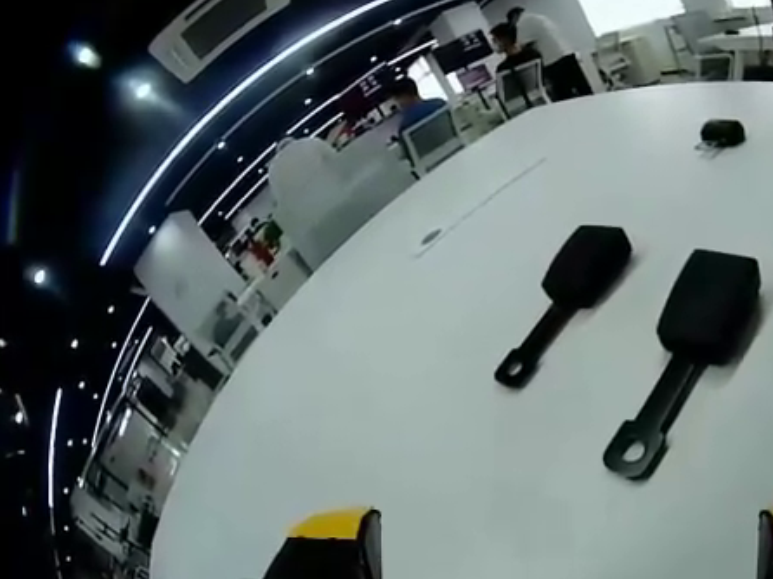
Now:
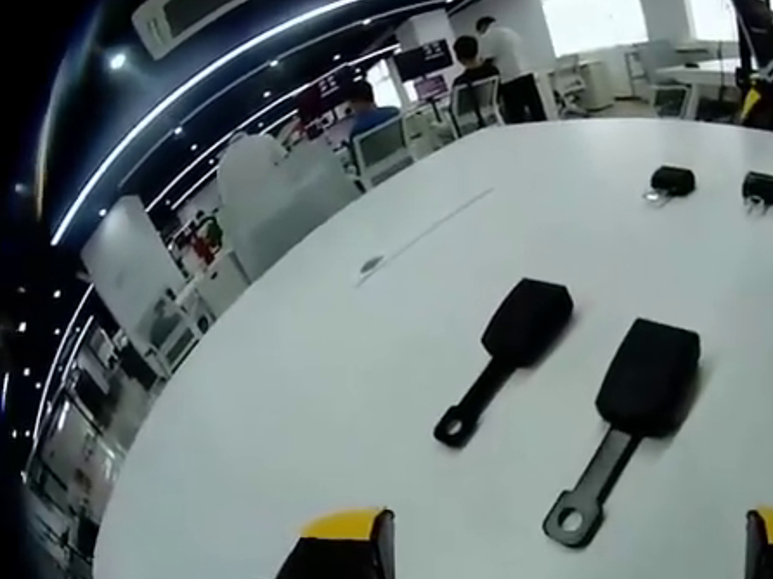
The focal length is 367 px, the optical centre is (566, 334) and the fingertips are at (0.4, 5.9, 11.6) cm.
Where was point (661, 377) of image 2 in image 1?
[721, 304]
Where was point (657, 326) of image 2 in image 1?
[715, 255]
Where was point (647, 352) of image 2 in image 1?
[706, 281]
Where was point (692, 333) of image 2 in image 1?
[750, 259]
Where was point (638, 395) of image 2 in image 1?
[698, 323]
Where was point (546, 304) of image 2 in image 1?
[604, 247]
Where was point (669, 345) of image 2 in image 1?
[728, 273]
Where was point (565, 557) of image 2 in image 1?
[628, 491]
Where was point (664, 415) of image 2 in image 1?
[727, 341]
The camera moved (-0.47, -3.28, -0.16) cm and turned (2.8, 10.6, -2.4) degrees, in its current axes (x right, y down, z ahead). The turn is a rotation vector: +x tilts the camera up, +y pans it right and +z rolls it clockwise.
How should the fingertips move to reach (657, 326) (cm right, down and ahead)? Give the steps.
In image 1: (715, 255)
Lens distortion: too large to triangulate
Depth ≈ 24.7 cm
Right of the camera ≈ 6.3 cm
Down from the camera ≈ -0.6 cm
From the fingertips = (right, down, depth) - fingertips = (6.3, -0.6, 24.7) - (0.4, 5.9, 11.6) = (5.9, -6.5, 13.1) cm
Would the fingertips close on that exact spot? no
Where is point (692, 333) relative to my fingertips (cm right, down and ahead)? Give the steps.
In image 1: (750, 259)
Lens distortion: too large to triangulate
Depth ≈ 23.8 cm
Right of the camera ≈ 8.5 cm
Down from the camera ≈ -0.1 cm
From the fingertips = (right, down, depth) - fingertips = (8.5, -0.1, 23.8) - (0.4, 5.9, 11.6) = (8.1, -6.0, 12.2) cm
Would the fingertips close on that exact spot? no
